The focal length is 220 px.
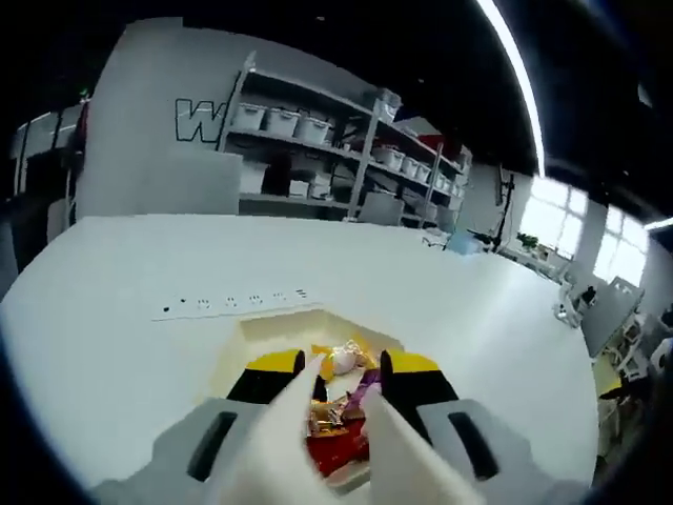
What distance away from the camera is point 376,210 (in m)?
2.436

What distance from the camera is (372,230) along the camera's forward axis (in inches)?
42.32

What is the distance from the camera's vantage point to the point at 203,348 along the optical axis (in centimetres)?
20.1

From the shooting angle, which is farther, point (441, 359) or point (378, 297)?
point (378, 297)

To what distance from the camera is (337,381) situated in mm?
205

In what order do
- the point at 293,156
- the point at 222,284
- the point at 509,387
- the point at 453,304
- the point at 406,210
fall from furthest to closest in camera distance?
1. the point at 406,210
2. the point at 293,156
3. the point at 453,304
4. the point at 222,284
5. the point at 509,387

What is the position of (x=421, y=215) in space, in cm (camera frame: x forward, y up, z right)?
(336.2, 61.3, 127.8)

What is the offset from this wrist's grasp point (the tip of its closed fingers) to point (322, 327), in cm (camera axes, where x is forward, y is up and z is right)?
(15.2, -4.5, -2.2)

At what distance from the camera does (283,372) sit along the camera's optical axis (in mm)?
85

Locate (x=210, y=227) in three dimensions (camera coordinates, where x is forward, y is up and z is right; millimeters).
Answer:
(608, 80, -408)

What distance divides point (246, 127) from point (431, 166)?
304.2 cm

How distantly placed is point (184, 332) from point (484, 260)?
1272 millimetres

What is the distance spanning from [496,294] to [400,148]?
3.136 m

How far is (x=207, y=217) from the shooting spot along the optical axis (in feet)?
2.323

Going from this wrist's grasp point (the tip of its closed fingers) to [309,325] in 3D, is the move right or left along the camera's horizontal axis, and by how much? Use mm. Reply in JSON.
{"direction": "left", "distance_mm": 38}

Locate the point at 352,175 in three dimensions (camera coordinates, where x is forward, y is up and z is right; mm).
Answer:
(2882, 1059, 157)

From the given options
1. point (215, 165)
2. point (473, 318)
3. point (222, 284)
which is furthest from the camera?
point (215, 165)

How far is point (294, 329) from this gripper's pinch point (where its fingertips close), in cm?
15.3

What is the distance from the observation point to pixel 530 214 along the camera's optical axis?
141.16 inches

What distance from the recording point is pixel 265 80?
1.424 m

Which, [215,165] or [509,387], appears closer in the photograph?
[509,387]

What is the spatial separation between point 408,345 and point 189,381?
0.935 ft

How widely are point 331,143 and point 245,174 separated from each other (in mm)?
1282

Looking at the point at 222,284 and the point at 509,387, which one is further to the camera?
the point at 222,284

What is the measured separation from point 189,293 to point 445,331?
0.428 meters

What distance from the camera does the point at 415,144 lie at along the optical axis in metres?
2.697

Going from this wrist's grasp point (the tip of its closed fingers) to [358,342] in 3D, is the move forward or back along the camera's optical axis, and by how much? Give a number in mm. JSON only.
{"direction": "forward", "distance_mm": 128}
